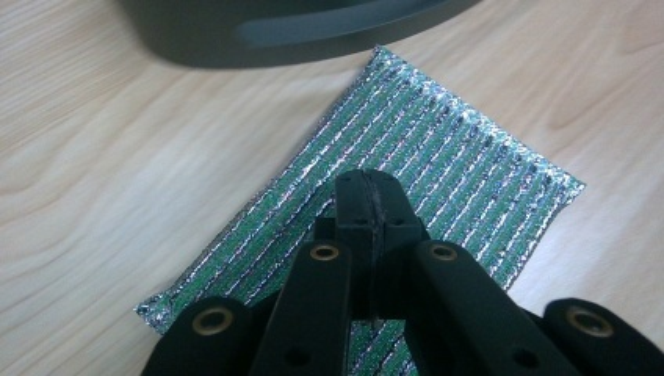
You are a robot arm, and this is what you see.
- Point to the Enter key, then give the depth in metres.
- I can't spot any Enter key.
- How far are the surface at column 27, row 141 and the surface at column 370, row 94 from each other?
- 0.131 metres
- How far is the surface at column 162, row 289 from where the picture was taken?
- 0.115 metres
- At which pixel can you see the green scouring cloth, and how far away, in metres?
- column 439, row 149, 0.122 metres
